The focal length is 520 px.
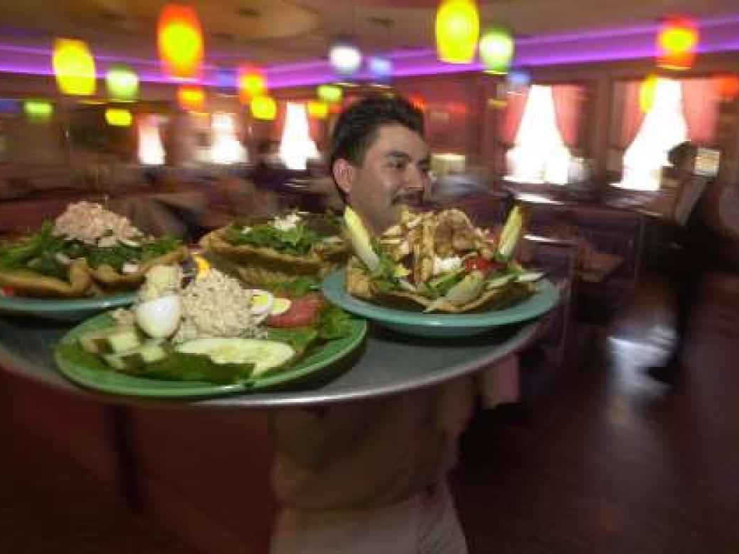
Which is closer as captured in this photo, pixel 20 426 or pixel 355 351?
pixel 355 351

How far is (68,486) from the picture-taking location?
134 inches

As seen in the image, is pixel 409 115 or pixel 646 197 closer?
pixel 409 115

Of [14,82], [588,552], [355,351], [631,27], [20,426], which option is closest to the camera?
[355,351]

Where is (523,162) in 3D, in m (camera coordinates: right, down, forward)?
(3.79, -2.81, 12.73)

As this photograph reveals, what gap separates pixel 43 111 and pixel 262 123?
290 inches

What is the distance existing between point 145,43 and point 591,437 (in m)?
12.3

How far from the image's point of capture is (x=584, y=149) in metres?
11.3

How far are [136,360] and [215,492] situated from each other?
2006 mm

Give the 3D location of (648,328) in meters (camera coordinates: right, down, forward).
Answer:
(3.37, 0.62, 6.23)

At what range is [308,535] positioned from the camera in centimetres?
143

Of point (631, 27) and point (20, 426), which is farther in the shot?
point (631, 27)

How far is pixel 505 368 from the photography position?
1.65 metres

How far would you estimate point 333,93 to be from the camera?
42.0 feet

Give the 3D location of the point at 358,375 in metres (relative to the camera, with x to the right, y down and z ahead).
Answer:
(-0.02, 0.17, 0.90)

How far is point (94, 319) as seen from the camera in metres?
1.07

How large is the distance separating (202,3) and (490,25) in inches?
164

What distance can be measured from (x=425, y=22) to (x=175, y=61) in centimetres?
648

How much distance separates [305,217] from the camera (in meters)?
1.98

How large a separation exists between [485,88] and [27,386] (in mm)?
11601

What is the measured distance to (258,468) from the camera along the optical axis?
2194 mm

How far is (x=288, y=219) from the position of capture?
5.38 feet

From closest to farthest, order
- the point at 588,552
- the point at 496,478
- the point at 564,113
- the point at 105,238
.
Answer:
the point at 105,238, the point at 588,552, the point at 496,478, the point at 564,113
